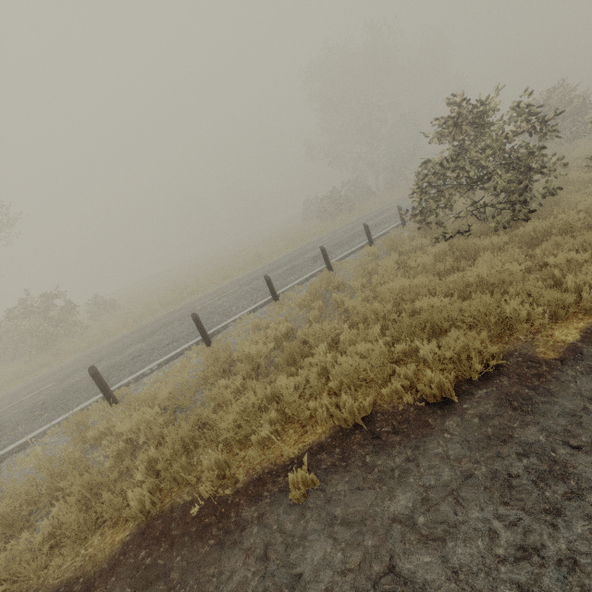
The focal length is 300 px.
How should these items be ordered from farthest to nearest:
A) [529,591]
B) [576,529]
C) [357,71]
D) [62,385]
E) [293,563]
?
[357,71]
[62,385]
[293,563]
[576,529]
[529,591]

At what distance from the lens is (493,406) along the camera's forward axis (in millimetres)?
3510

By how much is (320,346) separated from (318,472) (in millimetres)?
2265

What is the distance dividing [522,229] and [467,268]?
1.50 meters

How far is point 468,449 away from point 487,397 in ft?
2.69

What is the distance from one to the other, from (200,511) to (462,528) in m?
2.90

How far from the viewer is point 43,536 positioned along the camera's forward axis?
3635 millimetres

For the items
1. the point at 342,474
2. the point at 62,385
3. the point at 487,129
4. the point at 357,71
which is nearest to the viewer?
the point at 342,474

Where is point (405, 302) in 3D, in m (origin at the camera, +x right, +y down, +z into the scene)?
(2.36, 0.15, 6.38)

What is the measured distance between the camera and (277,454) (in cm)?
401

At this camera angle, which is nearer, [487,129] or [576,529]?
[576,529]

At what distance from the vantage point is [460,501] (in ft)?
9.02

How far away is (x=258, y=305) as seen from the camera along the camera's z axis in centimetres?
1002

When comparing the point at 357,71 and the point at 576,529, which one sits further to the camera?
the point at 357,71

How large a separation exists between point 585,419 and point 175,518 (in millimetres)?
4732

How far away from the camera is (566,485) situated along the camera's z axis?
2572 millimetres

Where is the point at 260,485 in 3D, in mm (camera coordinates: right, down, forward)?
(-441, 2342, 3664)

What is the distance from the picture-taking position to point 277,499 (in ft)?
11.2

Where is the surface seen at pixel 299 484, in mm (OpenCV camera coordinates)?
(37, 2145, 3373)

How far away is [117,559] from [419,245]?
936cm

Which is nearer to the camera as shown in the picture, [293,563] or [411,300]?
[293,563]

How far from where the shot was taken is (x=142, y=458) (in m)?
4.39

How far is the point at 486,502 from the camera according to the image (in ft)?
8.77
